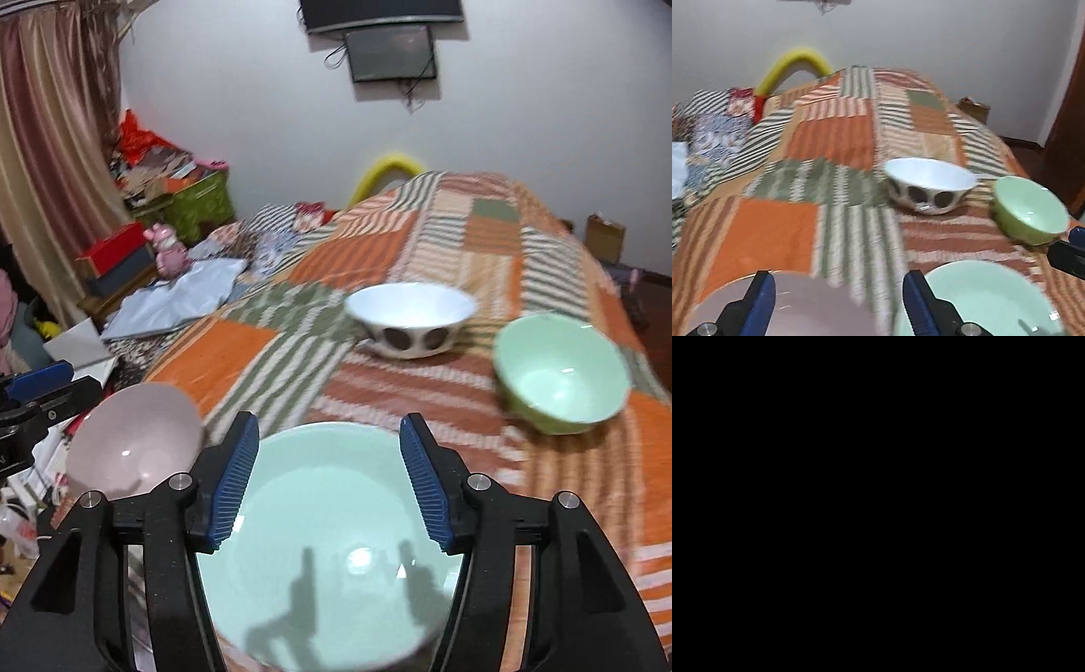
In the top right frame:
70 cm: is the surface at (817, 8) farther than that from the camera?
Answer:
Yes
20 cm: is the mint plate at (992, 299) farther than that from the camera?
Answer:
Yes
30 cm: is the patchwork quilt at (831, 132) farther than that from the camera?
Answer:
Yes
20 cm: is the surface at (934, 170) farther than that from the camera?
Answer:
Yes
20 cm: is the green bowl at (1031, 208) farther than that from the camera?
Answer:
Yes
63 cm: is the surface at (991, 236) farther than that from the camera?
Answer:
No
